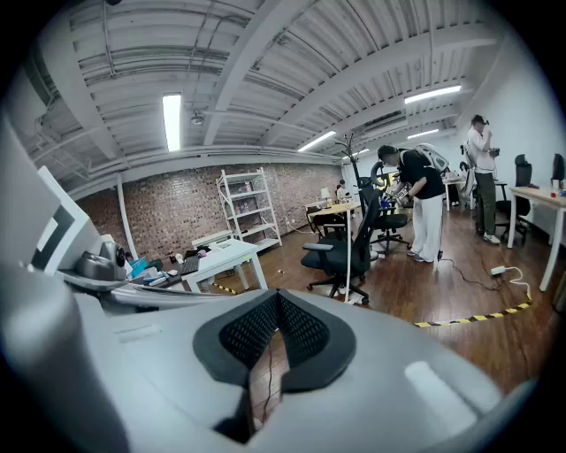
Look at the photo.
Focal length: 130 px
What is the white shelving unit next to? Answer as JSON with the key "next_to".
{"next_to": "brick wall"}
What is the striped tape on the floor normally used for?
It is normally used to mark hazards or boundaries on the floor.
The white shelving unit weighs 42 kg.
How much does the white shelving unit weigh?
42 kg
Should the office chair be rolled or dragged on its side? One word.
Rolled
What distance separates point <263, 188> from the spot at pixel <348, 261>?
326 cm
